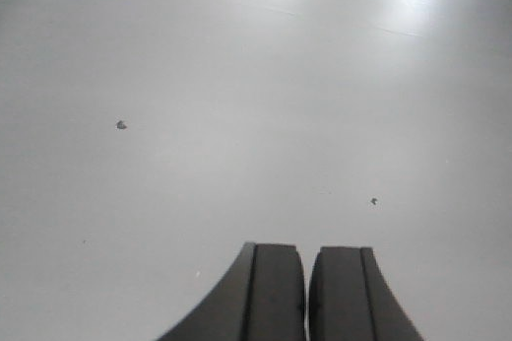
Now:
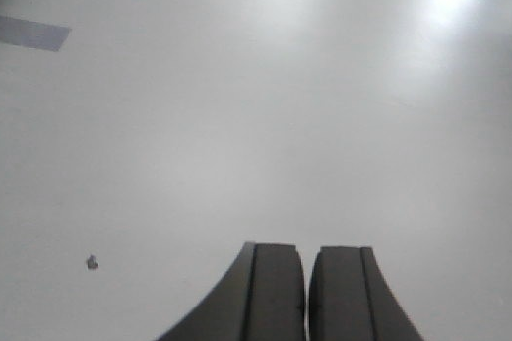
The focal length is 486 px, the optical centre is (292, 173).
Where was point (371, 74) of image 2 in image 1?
[376, 45]
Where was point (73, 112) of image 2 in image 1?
[105, 68]
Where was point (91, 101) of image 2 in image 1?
[121, 59]
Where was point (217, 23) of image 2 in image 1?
out of view
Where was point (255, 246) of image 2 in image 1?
on the gripper
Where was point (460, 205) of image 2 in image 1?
[455, 159]
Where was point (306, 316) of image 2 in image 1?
on the gripper
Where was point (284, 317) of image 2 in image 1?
on the gripper
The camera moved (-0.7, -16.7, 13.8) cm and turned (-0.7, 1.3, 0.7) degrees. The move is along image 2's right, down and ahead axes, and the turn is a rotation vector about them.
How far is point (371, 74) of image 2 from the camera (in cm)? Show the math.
In image 1: (376, 45)
Lens distortion: small
Corrected for the turn = (376, 45) rotated by (0.7, -1.3, -0.7) degrees = (363, 38)
Parallax in y = 38 - 74 = -36 px
Pixels from centre = 38 - 173 = -135 px
Depth = (focal length * move down - pixels from centre * move ahead) / parallax = (486 * (-16.7) - (-135) * 13.8) / (-36) = (-8116.2 - (-1863)) / (-36) = -6253.2 / (-36) = 173.7 cm
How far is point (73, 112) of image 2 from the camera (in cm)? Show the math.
In image 1: (105, 68)
Lens distortion: small
Corrected for the turn = (105, 68) rotated by (0.7, -1.3, -0.7) degrees = (90, 63)
Parallax in y = 63 - 112 = -49 px
Pixels from centre = 63 - 173 = -110 px
Depth = (focal length * move down - pixels from centre * move ahead) / parallax = (486 * (-16.7) - (-110) * 13.8) / (-49) = (-8116.2 - (-1518)) / (-49) = -6598.2 / (-49) = 134.7 cm
